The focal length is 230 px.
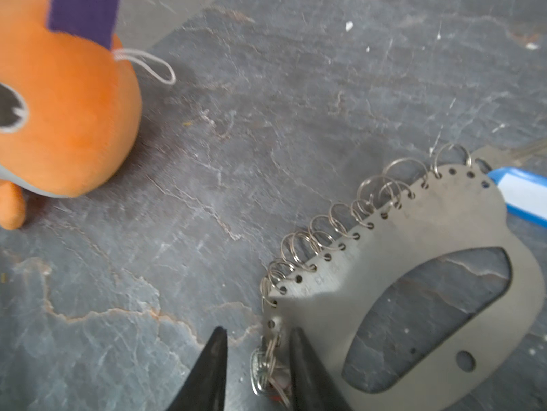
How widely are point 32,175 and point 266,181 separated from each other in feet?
0.465

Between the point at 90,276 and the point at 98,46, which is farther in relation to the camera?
the point at 90,276

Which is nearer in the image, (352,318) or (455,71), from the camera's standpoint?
(352,318)

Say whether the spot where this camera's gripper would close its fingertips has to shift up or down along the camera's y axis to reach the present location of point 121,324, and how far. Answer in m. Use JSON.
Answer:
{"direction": "down", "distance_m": 0.019}

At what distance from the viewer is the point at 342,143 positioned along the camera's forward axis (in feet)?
0.552

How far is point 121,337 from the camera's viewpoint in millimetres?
136

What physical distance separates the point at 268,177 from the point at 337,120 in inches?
2.64

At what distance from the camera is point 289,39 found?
0.712ft

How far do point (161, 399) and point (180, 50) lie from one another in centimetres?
27.6

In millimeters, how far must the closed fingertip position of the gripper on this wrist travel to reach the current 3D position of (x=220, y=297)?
51

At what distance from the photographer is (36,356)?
13.7 centimetres

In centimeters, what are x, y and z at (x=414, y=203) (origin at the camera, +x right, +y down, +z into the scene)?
(8.1, -0.1, 14.0)

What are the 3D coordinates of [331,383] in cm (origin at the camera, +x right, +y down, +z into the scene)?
(1.6, 4.7, 6.5)

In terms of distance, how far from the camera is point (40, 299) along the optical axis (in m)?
0.150

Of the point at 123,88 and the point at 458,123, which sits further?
the point at 458,123

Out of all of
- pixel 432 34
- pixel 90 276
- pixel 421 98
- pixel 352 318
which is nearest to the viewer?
pixel 352 318

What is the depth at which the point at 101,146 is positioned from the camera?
140 millimetres

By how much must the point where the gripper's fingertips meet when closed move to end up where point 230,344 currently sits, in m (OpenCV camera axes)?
(-0.017, 0.023, 0.034)

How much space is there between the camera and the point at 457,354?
4.62 inches

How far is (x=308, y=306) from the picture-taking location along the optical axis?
0.126 m

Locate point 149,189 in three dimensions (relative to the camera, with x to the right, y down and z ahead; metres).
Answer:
(-0.097, -0.011, 0.173)

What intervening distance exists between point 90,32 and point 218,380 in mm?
173

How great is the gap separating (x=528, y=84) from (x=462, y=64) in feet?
0.132

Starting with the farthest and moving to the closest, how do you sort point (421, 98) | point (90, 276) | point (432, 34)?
point (432, 34) > point (421, 98) > point (90, 276)

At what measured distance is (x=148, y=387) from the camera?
124 millimetres

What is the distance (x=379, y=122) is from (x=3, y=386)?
11.66 inches

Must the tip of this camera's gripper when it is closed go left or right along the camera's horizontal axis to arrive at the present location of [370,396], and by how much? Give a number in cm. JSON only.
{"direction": "right", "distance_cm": 5.4}
